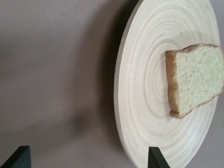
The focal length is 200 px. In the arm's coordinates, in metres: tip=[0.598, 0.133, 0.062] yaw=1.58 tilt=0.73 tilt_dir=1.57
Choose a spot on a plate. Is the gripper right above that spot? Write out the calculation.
Plate: at (141, 86)
Where the gripper would land: (52, 138)
Error right in the picture ≈ 0.137 m
Error up in the picture ≈ 0.045 m
Picture right, in the arm's axes = (cos(yaw), sin(yaw)) = (cos(1.58), sin(1.58)) = (-0.009, 1.000)
Picture up, in the arm's axes = (-sin(yaw), cos(yaw)) = (-1.000, -0.009)
Move = error right * picture right + error up * picture up = 0.137 * (-0.009, 1.000) + 0.045 * (-1.000, -0.009) = (-0.046, 0.137) m
Target = tip + move = (0.598, 0.133) + (-0.046, 0.137) = (0.552, 0.270) m
Distance to move = sqrt((-0.046)^2 + 0.137^2) = 0.145 m
Lined up (within 0.02 m)? 0.145 >= 0.02, so no
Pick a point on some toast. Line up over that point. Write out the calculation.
Toast: at (196, 81)
Where the gripper would land: (52, 138)
Error right in the picture ≈ 0.261 m
Error up in the picture ≈ 0.045 m
Picture right, in the arm's axes = (cos(yaw), sin(yaw)) = (cos(1.58), sin(1.58)) = (-0.009, 1.000)
Picture up, in the arm's axes = (-sin(yaw), cos(yaw)) = (-1.000, -0.009)
Move = error right * picture right + error up * picture up = 0.261 * (-0.009, 1.000) + 0.045 * (-1.000, -0.009) = (-0.047, 0.261) m
Target = tip + move = (0.598, 0.133) + (-0.047, 0.261) = (0.551, 0.394) m
Distance to move = sqrt((-0.047)^2 + 0.261^2) = 0.265 m
Lined up to begin with (within 0.02 m)? 0.265 >= 0.02, so no
